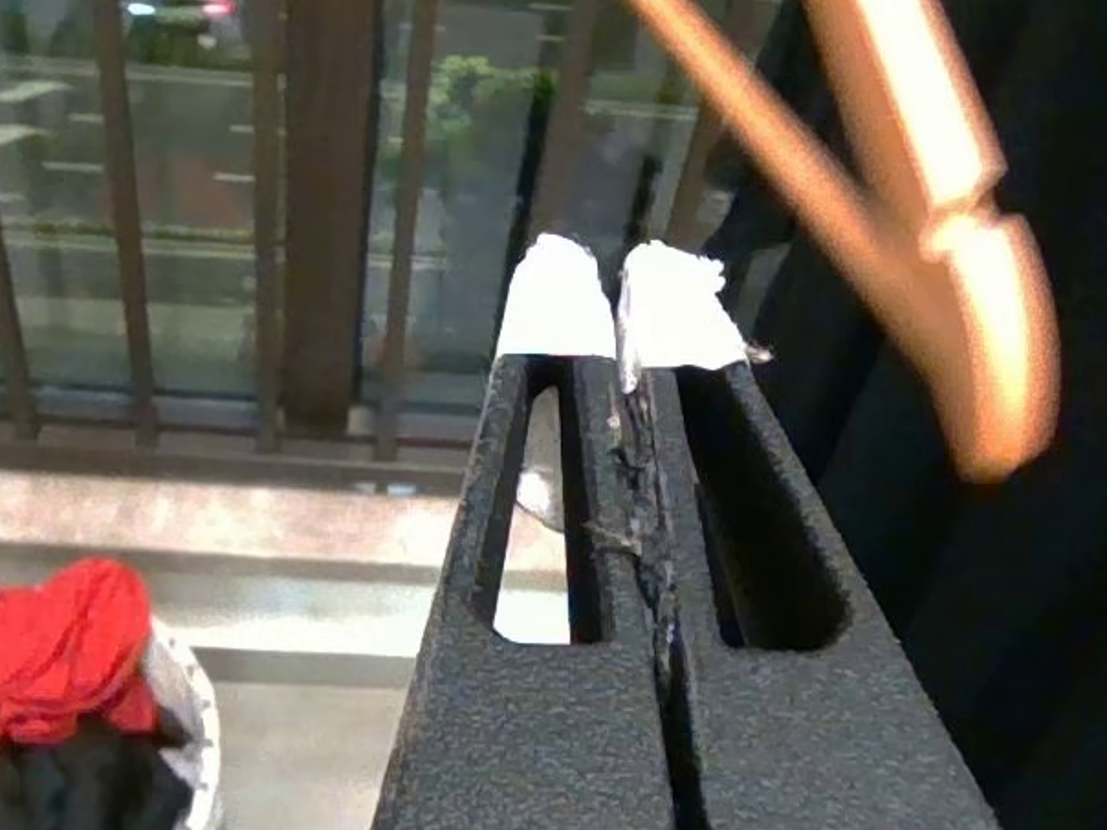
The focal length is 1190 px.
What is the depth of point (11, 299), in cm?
120.4
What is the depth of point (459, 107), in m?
1.03
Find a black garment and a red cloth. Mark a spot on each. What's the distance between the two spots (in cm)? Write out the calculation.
Black garment: pixel (43, 819), depth ≈ 100.1 cm
Red cloth: pixel (28, 655), depth ≈ 105.6 cm
Gap in the image plane ≈ 13.0 cm
Depth gap = 105.6 - 100.1 = 5.5 cm
Straight-line distance = sqrt(gap in the image plane^2 + depth gap^2) = sqrt(13.0^2 + 5.5^2) = 14.1 cm
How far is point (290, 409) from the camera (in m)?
1.27
